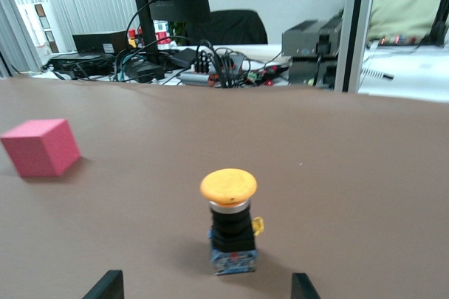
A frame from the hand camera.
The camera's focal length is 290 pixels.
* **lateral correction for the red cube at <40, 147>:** left
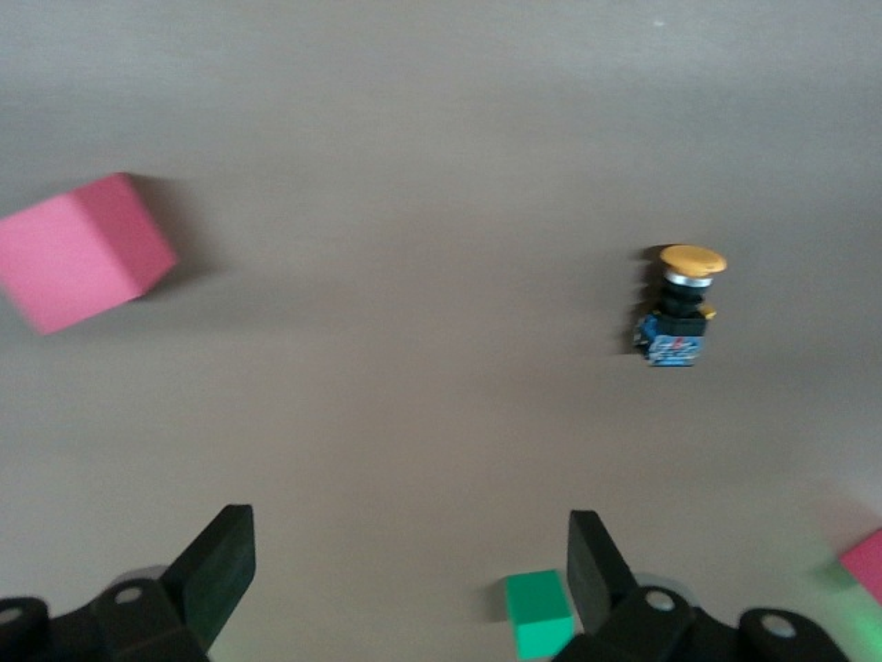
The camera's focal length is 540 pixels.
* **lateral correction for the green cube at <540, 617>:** right
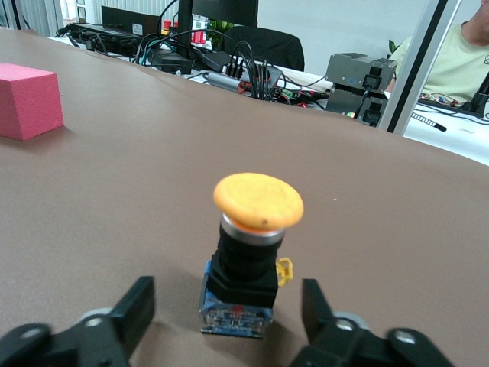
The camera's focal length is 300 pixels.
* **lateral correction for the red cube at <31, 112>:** left
